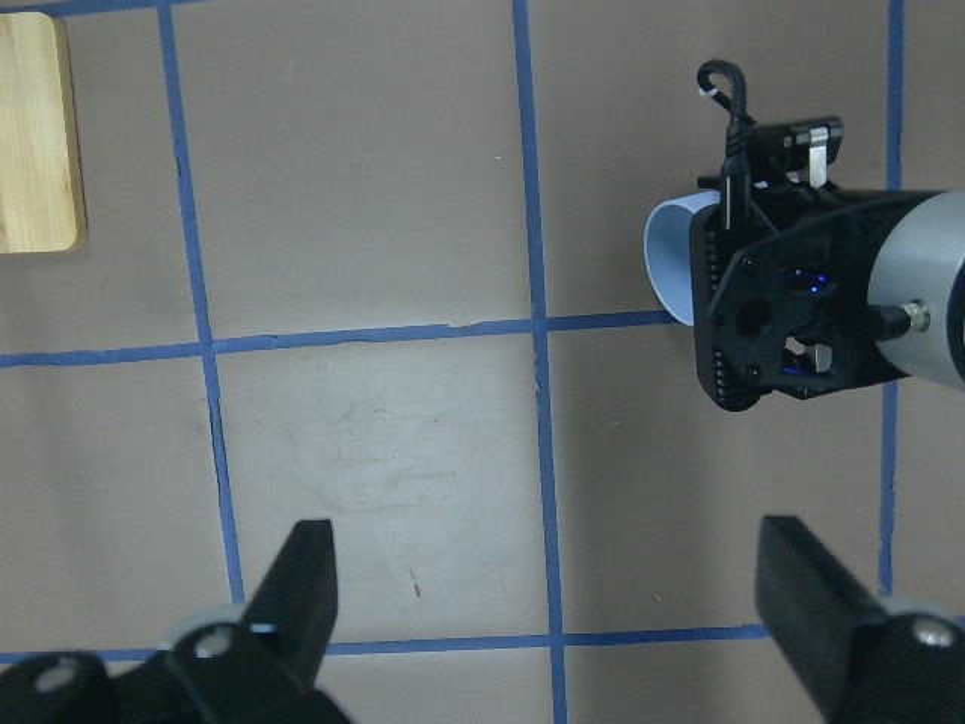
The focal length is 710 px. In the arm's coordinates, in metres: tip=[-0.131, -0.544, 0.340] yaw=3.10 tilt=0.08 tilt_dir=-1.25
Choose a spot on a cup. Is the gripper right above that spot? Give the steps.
Cup: at (670, 251)
Where the gripper would land: (536, 353)
Offset right in the image ≈ 0.084 m
Offset up in the image ≈ 0.069 m
Image right, in the arm's axes = (cos(yaw), sin(yaw)) = (cos(3.10), sin(3.10)) = (-0.999, 0.042)
Image up, in the arm's axes = (-sin(yaw), cos(yaw)) = (-0.042, -0.999)
Move = offset right × image right + offset up × image up = 0.084 × (-0.999, 0.042) + 0.069 × (-0.042, -0.999) = (-0.087, -0.065) m
Target = tip + move = (-0.131, -0.544) + (-0.087, -0.065) = (-0.218, -0.609) m
Length of the move = √((-0.087)² + (-0.065)²) = 0.109 m
Lined up (within 0.02 m)? 0.109 ≥ 0.02, so no
